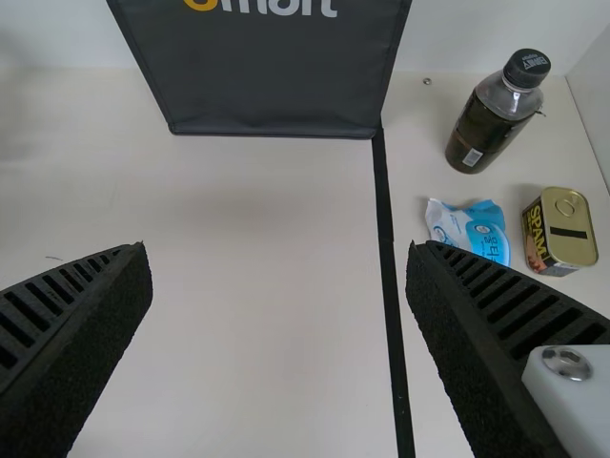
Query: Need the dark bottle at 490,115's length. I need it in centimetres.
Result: About 16.7 cm, I think.
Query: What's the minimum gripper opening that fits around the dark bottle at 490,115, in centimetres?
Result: Best guess: 7.2 cm.
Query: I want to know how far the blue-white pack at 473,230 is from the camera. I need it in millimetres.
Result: About 411 mm from the camera.
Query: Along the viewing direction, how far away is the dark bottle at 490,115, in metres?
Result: Somewhere near 0.416 m.
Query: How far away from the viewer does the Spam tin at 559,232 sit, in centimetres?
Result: Around 42.8 cm.
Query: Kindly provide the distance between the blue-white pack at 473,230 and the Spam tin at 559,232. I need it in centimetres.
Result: Best guess: 11.0 cm.
